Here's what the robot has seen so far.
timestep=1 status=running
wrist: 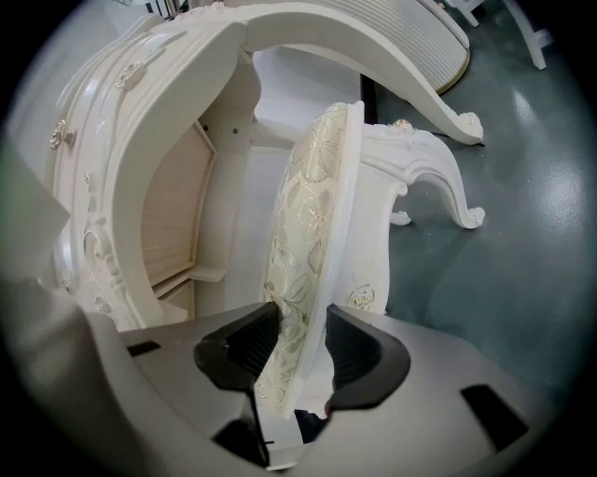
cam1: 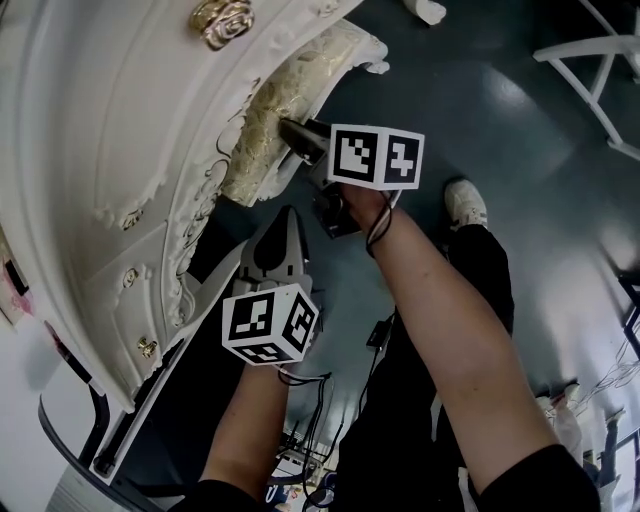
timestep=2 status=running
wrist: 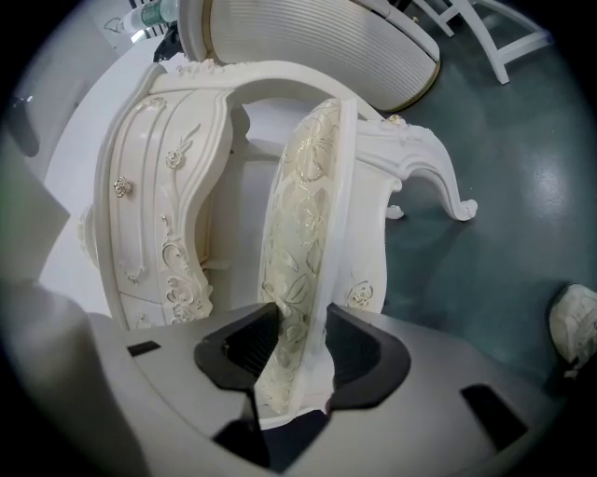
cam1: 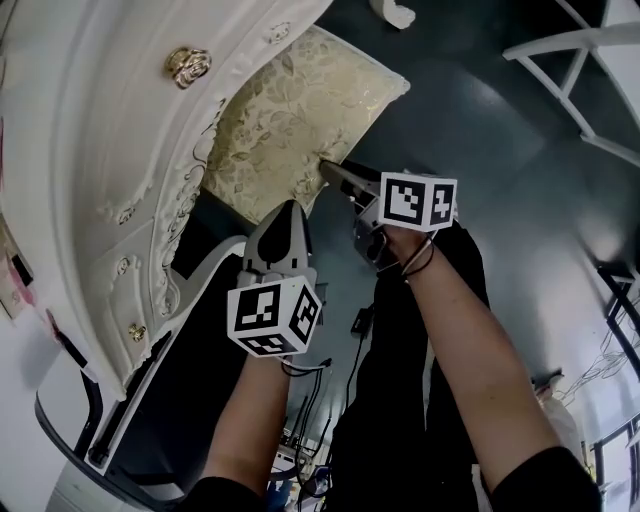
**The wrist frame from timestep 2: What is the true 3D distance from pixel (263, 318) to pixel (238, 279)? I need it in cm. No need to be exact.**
~53 centimetres

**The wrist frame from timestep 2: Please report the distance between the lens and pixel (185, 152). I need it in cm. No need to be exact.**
~15 centimetres

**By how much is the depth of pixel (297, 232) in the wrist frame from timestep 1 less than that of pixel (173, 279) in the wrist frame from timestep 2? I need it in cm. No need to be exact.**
8 centimetres

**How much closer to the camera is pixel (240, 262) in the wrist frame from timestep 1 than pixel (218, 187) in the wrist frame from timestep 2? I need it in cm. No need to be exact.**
8 centimetres

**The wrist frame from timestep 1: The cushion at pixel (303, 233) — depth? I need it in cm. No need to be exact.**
~10 centimetres

